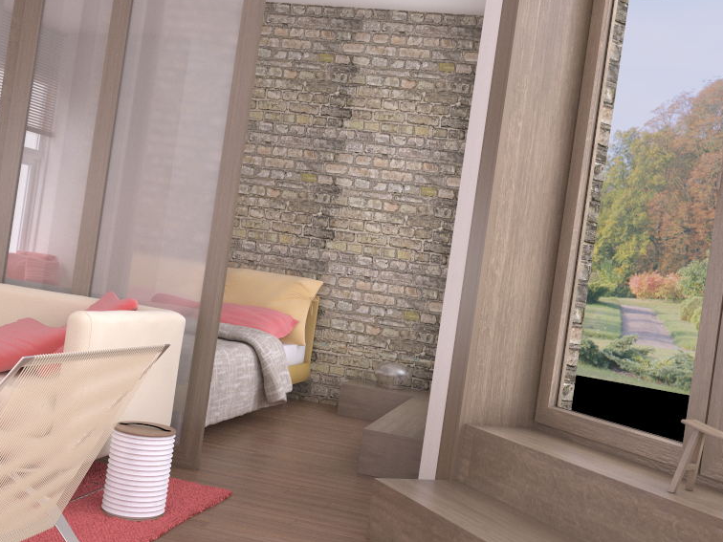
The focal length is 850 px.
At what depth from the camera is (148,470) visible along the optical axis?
10.3 feet

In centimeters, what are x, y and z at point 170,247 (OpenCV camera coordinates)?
(-94, -12, 416)

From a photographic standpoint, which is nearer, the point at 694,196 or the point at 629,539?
the point at 629,539

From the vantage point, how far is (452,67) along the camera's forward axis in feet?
22.2

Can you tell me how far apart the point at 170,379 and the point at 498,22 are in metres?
2.17

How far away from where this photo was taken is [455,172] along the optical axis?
22.1ft

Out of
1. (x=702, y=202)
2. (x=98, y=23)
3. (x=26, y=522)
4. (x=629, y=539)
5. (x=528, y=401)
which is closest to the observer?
(x=26, y=522)

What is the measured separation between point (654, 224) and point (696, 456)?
0.94 metres

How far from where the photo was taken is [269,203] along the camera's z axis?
704 cm

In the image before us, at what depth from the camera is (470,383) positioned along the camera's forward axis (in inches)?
141

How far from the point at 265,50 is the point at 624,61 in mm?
4159

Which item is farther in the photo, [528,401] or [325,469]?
[325,469]

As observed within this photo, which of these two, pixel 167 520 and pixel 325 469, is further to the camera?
pixel 325 469

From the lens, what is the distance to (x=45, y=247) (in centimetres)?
436

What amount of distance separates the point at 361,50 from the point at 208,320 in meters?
3.58

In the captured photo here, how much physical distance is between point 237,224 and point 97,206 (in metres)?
2.87

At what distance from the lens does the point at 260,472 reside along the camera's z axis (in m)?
4.20

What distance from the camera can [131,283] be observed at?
4198 mm

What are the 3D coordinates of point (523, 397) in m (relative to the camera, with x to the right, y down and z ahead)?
(0.71, 0.55, 3.71)

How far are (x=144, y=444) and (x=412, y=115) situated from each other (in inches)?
170

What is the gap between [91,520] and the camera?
3.05m

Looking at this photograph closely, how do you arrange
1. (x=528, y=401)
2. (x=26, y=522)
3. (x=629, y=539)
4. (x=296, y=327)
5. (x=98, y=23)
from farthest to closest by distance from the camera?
1. (x=296, y=327)
2. (x=98, y=23)
3. (x=528, y=401)
4. (x=629, y=539)
5. (x=26, y=522)

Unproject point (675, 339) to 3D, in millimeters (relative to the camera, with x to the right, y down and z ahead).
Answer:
(1150, 252, 3124)
